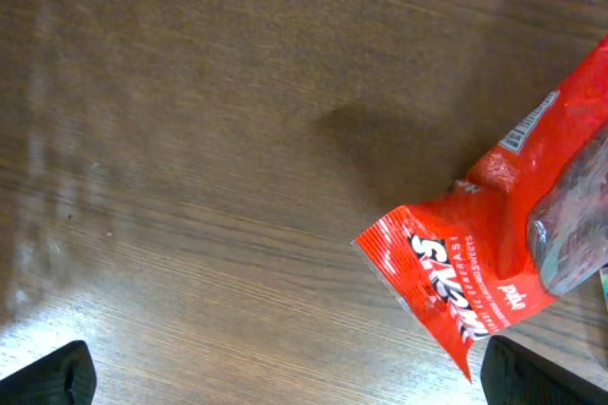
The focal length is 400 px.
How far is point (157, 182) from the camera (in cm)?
24.9
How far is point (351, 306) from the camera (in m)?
0.253
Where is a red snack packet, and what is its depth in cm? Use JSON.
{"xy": [481, 251], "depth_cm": 18.1}
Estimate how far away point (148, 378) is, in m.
0.283
